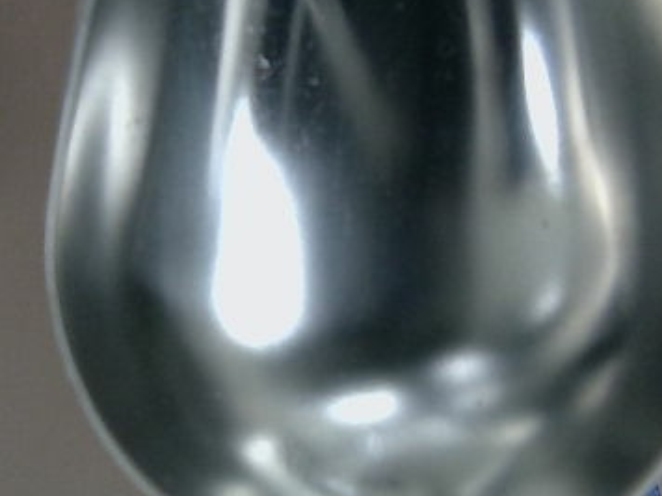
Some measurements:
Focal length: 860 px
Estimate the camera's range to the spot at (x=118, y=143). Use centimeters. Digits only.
15.1
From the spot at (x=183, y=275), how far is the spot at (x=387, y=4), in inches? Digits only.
2.3
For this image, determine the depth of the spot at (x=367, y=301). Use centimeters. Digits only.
14.6
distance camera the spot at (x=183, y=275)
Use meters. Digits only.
0.146
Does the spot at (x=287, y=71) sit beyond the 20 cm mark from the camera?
no
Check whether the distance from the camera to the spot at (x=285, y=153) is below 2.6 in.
no
